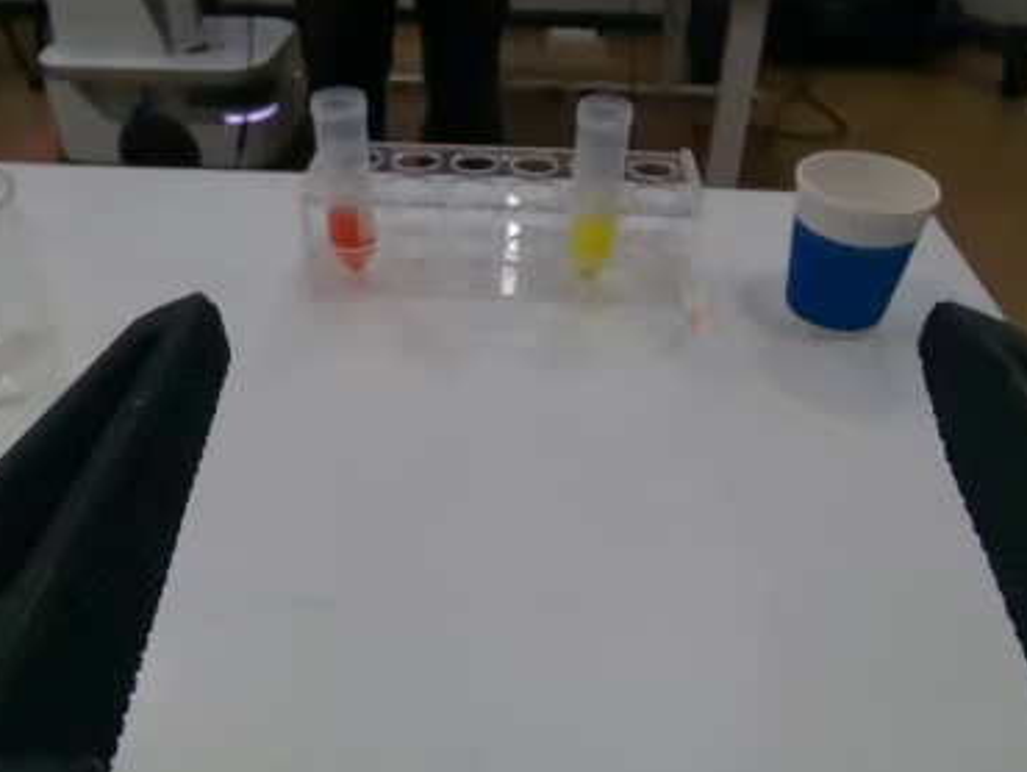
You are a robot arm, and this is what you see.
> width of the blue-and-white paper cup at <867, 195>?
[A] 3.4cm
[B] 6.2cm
B
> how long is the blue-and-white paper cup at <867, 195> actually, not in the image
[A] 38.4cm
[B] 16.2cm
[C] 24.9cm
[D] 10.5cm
D
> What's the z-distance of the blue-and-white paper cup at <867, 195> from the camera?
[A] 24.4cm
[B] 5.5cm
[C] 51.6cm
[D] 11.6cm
C
